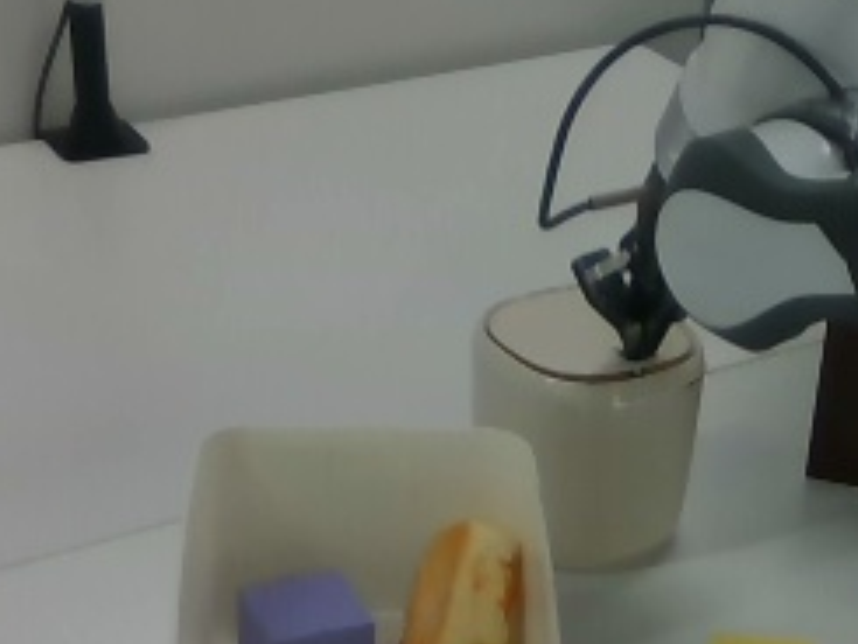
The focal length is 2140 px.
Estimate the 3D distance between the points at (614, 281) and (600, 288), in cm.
1.5
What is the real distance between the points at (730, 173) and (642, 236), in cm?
22.6
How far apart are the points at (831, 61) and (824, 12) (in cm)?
2.8
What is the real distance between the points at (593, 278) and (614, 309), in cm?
3.1
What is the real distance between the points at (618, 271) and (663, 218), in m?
0.217
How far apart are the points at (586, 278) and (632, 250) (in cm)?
3.0
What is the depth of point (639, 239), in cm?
116.1
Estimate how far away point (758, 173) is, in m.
0.930
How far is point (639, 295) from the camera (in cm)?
123.5
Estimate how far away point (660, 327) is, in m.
1.260
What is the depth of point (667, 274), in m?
0.975
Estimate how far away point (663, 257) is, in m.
0.971
